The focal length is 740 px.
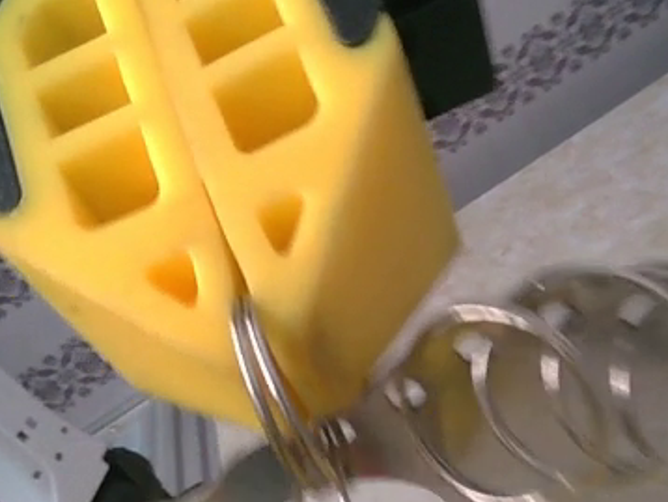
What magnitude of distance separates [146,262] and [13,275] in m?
0.757

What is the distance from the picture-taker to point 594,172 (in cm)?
70.8

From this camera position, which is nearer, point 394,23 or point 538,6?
point 394,23

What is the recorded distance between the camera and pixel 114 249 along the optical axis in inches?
3.02

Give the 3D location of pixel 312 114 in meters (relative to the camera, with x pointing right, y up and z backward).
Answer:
(-0.002, 0.015, -0.085)

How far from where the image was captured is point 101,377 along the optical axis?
2.738ft

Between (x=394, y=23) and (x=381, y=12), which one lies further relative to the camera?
(x=394, y=23)

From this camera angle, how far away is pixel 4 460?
0.443 m

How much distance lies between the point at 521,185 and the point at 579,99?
5.49 inches

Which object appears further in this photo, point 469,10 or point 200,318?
point 469,10

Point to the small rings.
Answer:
(642, 385)

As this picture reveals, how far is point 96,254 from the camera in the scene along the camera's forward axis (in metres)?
0.077

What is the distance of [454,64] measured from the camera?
144mm

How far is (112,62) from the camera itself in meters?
0.087

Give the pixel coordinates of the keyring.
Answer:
(275, 394)

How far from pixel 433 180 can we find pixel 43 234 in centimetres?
4.4

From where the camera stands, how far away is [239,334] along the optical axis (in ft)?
0.228

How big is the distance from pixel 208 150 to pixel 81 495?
0.457 m

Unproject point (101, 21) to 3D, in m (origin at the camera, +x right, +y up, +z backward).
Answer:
(-0.029, 0.028, -0.094)
